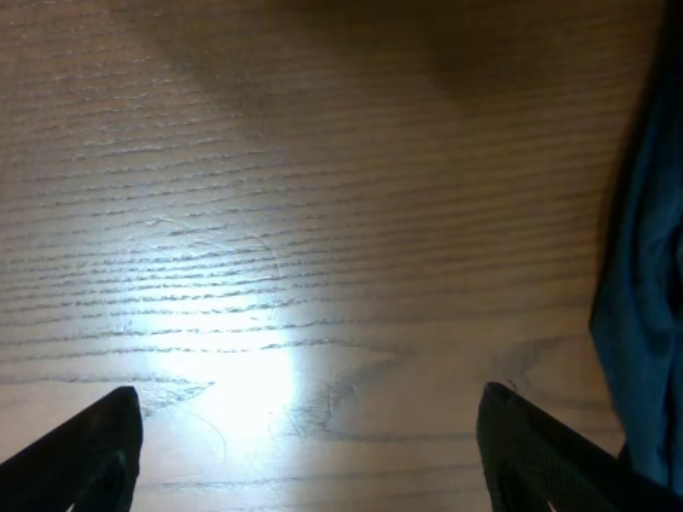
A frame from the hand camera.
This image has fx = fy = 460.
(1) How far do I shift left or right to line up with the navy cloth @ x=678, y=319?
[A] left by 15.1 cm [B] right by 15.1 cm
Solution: [B]
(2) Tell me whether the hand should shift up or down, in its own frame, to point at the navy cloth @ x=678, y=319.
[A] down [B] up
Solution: [A]
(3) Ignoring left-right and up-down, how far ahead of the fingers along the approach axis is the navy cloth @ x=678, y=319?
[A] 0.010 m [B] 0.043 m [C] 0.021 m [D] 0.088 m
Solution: [D]
